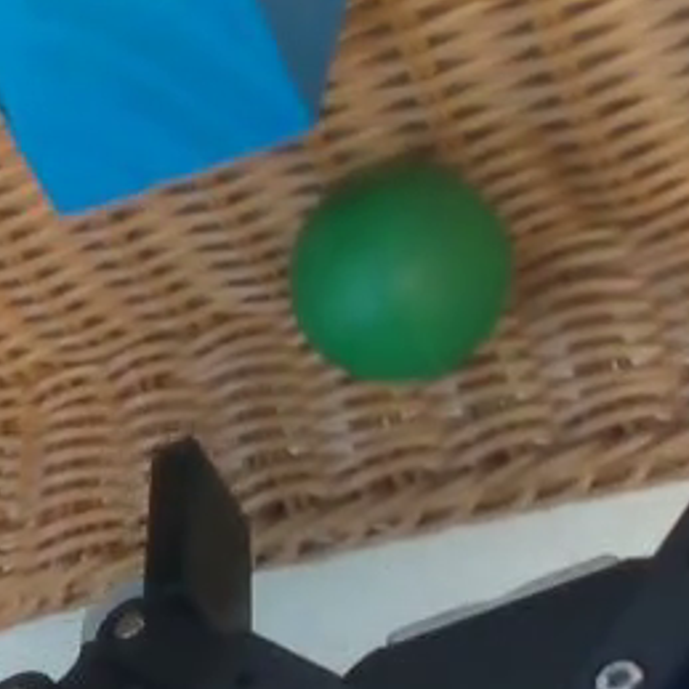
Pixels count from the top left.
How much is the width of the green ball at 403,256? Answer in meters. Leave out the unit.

0.043

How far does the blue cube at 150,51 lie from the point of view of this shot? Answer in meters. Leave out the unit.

0.254

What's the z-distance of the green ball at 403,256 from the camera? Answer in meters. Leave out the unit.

0.306

